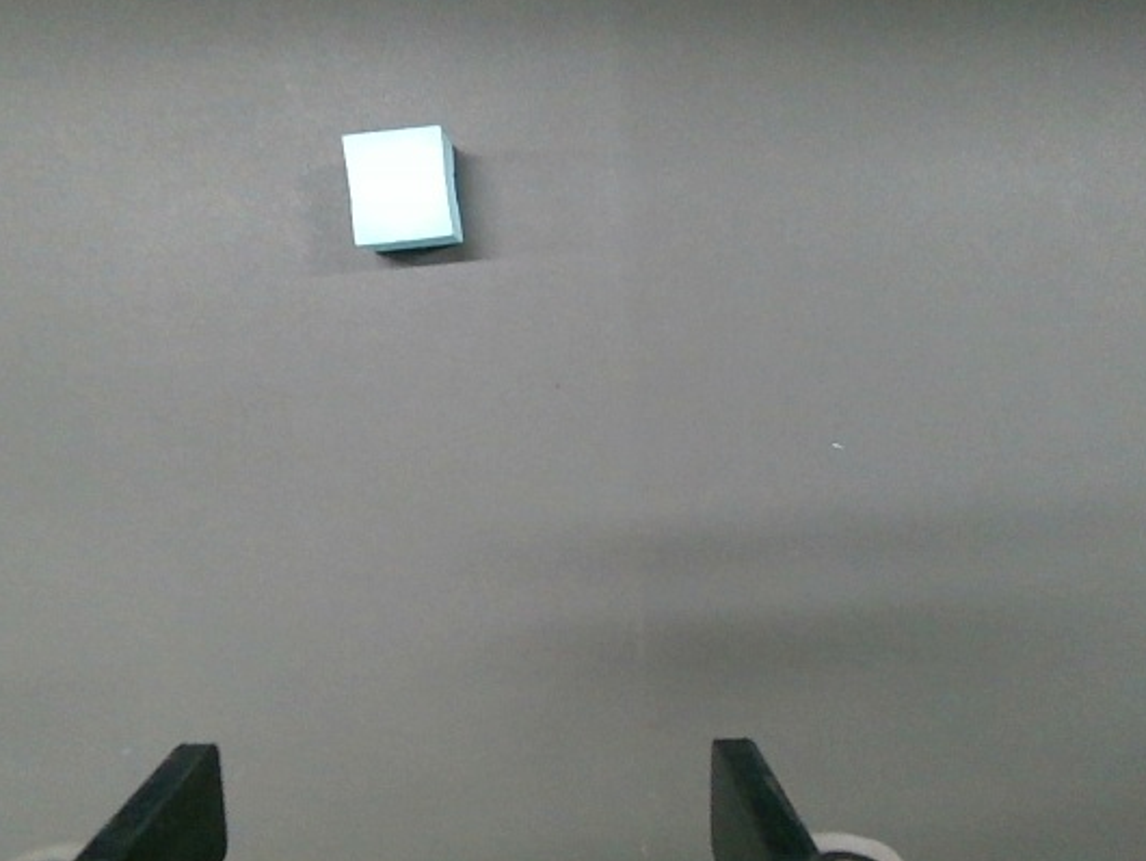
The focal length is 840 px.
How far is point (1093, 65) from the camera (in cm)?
52.2
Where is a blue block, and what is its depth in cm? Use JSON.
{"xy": [403, 197], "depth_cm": 50.4}
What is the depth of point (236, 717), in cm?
60.2
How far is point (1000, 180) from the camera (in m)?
0.535
